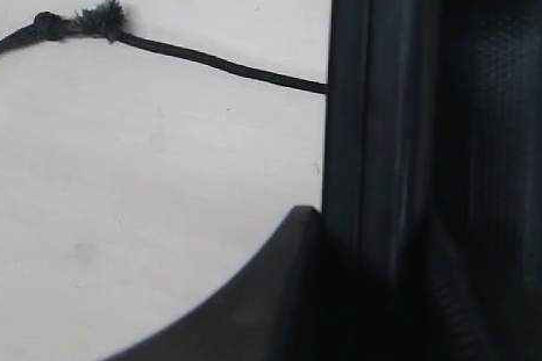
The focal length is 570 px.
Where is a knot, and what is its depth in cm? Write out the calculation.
Position in the image: (50, 26)
Edge pixels: (35, 19), (67, 35)
Size in the image = sqrt((67 - 35)**2 + (35 - 19)**2) = 36 px
Actual size ~ 2.5 cm
Distance from the camera = focal length * actual size / size in the image = 570 * 2.5 / 36 = 39.6 cm
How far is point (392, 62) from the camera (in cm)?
10.3
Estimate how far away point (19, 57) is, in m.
0.403
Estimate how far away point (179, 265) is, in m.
0.358
